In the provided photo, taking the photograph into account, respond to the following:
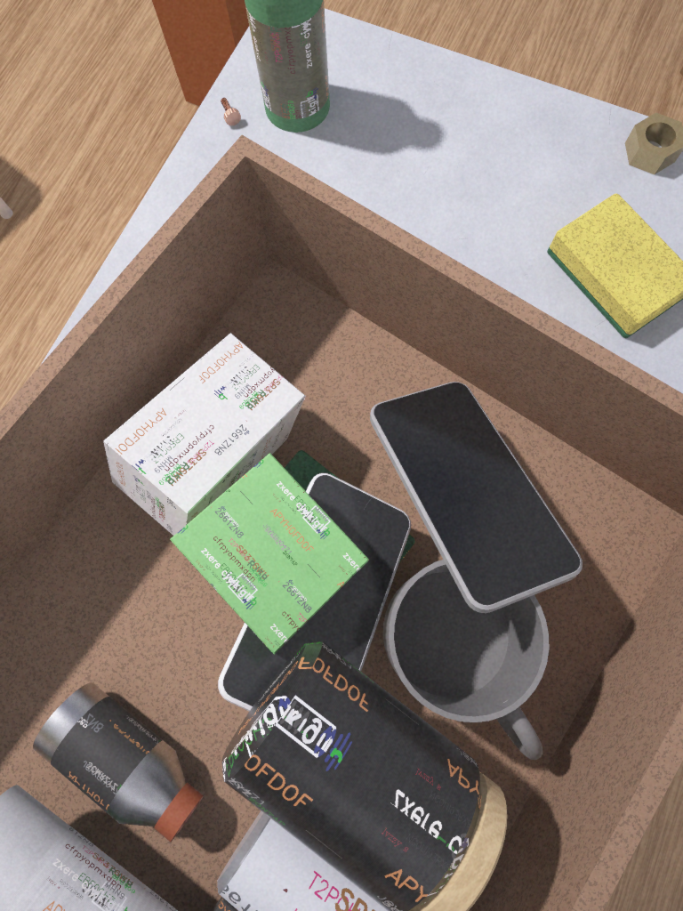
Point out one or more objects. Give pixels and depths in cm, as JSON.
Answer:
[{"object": "mug", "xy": [467, 654], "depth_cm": 42.2}, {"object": "nut", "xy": [658, 134], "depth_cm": 52.2}]

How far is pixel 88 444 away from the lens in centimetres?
43.4

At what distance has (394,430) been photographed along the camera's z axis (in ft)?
1.291

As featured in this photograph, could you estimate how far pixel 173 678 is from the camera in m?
0.428

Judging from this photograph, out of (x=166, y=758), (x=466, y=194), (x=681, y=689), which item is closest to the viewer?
(x=681, y=689)

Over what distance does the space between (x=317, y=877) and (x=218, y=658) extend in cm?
14.7

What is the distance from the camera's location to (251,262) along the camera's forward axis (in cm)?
48.4

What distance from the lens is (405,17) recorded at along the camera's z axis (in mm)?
1618

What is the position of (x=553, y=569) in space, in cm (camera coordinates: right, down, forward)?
(11.8, 6.3, 34.4)

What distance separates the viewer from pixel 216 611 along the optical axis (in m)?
0.438

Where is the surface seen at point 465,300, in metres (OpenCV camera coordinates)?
(0.076, -0.095, 0.380)

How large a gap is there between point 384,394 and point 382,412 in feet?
0.254

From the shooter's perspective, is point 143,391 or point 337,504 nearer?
point 337,504

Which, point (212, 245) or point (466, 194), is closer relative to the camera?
point (212, 245)

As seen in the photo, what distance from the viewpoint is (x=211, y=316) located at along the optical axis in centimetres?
47.9

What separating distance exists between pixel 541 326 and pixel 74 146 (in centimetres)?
158.2

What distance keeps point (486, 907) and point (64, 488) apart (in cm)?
37.9

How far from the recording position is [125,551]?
17.76 inches
